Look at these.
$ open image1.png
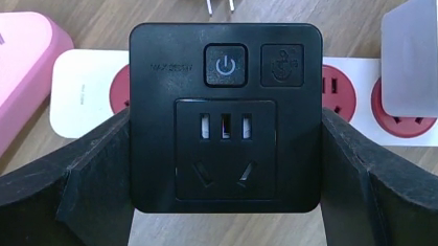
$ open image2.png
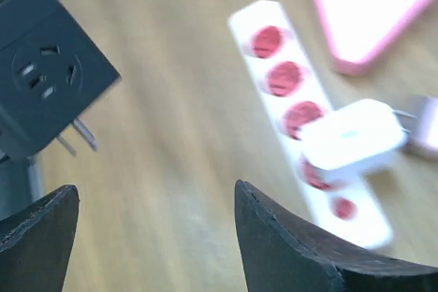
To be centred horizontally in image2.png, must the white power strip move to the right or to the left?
left

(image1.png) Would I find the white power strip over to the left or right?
left

